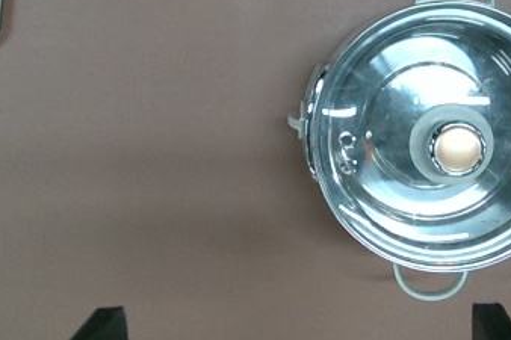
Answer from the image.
The pot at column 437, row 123 — how much sideways and how much up or down to line up? A rough figure will do. Say it as you would aloud. Answer: right by nine centimetres; up by one centimetre
How far does the hand need to go straight ahead to be even with the pot? A rough figure will do. Say it as you would aloud. Answer: thirty-two centimetres
